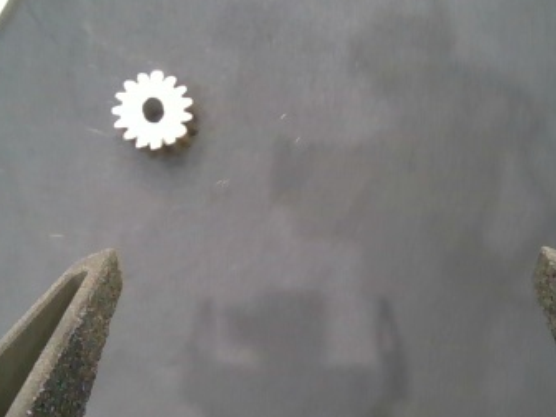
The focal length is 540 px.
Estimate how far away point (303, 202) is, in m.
0.320
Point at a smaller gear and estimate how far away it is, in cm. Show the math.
Location: (154, 123)
Edge pixels: (148, 74), (157, 149)
Size in pixels = sqrt((157 - 148)**2 + (149 - 74)**2) = 76 px
Physical size ~ 4.2 cm
Depth = focal length * physical size / size in pixels = 540 * 4.2 / 76 = 29.8 cm
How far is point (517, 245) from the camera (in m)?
0.319
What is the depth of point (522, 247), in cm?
31.9
